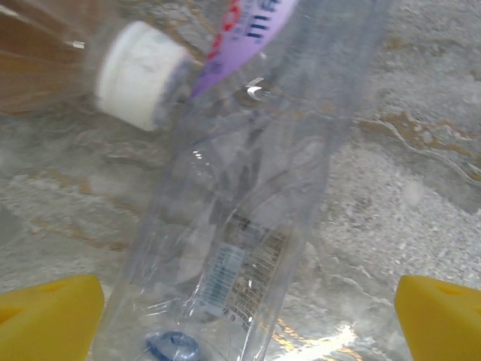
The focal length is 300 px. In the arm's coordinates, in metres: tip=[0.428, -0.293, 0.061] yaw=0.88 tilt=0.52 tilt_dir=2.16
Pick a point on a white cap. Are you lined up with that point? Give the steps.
White cap: pixel (139, 74)
Where the gripper would land: (233, 264)
Gap right in the image: about -0.032 m
Gap up in the image: about 0.064 m
Image right, in the arm's axes = (cos(yaw), sin(yaw)) = (cos(0.88), sin(0.88)) = (0.637, 0.771)
Image up, in the arm's axes = (-sin(yaw), cos(yaw)) = (-0.771, 0.637)
Move = gap right * image right + gap up * image up = -0.032 * (0.637, 0.771) + 0.064 * (-0.771, 0.637) = (-0.070, 0.016) m
Goal = tip + move = (0.428, -0.293) + (-0.070, 0.016) = (0.358, -0.277) m
Length of the move = sqrt((-0.070)^2 + 0.016^2) = 0.072 m
Lined up (within 0.02 m)? 0.072 >= 0.02, so no
